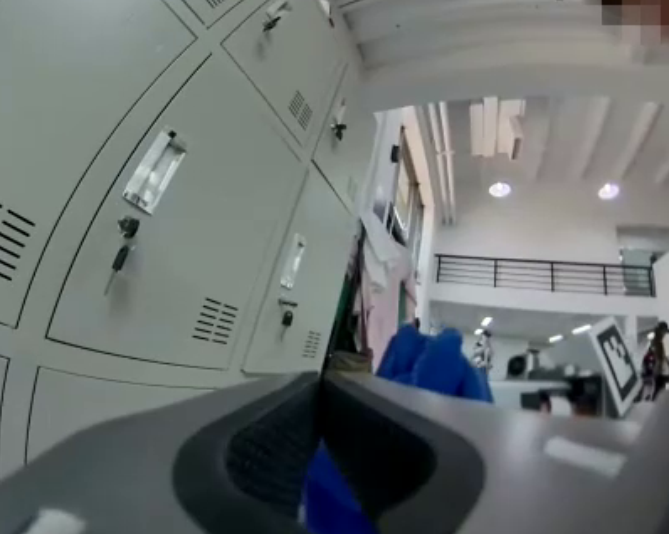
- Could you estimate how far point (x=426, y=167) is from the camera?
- Roughly 4.931 m from the viewpoint.
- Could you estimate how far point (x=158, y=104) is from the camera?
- Roughly 0.229 m from the viewpoint.
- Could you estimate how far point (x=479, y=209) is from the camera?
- Roughly 6.229 m from the viewpoint.
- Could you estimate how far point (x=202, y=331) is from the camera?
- Roughly 0.331 m from the viewpoint.
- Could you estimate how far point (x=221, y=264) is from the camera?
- Roughly 0.351 m from the viewpoint.
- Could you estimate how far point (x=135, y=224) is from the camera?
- Roughly 0.209 m from the viewpoint.
